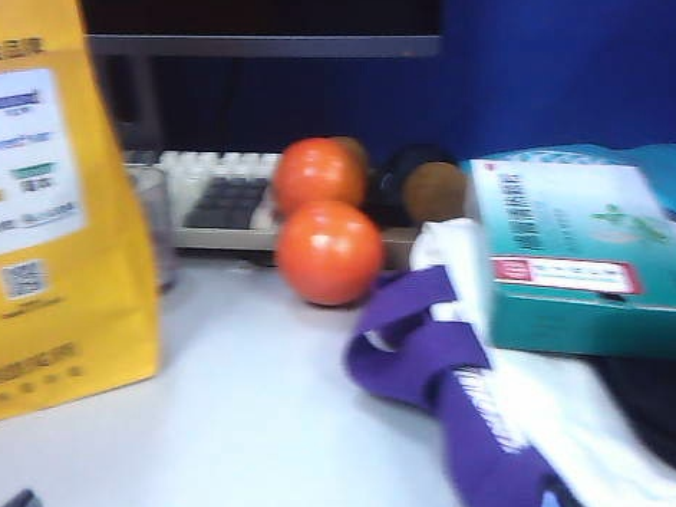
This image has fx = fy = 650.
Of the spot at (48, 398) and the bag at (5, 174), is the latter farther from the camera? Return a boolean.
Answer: False
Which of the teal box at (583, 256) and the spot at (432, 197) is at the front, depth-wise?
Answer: The teal box at (583, 256).
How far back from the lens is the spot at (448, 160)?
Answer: Somewhere near 54.3 cm.
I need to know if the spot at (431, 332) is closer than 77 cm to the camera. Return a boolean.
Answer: True
